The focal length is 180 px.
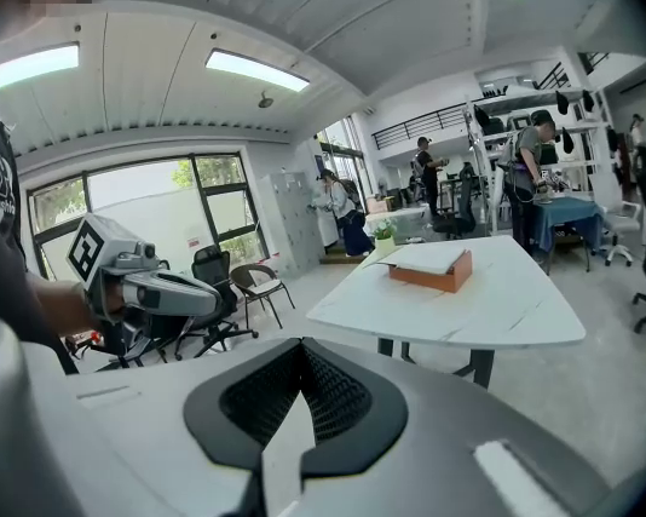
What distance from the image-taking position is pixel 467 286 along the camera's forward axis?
0.467m

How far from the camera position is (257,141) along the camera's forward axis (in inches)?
118.71

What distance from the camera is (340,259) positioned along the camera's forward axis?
11.000ft

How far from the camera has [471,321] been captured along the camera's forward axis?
1.135 feet

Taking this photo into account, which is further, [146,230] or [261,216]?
[261,216]

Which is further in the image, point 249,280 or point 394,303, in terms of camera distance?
point 249,280

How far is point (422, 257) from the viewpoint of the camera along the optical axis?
0.541 metres

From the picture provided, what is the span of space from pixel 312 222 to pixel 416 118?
5495 mm

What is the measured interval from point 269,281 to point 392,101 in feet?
23.134

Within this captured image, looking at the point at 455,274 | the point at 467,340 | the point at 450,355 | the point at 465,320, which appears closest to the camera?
the point at 467,340

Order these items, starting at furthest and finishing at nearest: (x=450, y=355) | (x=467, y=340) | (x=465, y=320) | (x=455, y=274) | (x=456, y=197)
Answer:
(x=456, y=197) > (x=450, y=355) > (x=455, y=274) > (x=465, y=320) > (x=467, y=340)

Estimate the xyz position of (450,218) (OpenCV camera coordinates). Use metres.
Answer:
(1.752, -0.527, 2.233)

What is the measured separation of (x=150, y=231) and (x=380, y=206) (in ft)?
18.005

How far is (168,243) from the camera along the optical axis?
7.149ft

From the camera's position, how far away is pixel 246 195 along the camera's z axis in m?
3.216

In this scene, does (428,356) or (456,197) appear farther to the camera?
(456,197)

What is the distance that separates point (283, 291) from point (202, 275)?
1.220 metres

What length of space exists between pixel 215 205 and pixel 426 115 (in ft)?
22.789

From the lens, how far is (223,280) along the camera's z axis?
1833 mm

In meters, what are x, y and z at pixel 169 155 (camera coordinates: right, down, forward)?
(-2.392, -1.629, 2.073)

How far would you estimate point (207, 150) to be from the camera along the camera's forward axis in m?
2.480

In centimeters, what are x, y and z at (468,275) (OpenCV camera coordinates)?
(45.9, 5.6, 50.2)

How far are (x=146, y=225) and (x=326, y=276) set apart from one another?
2.863 m
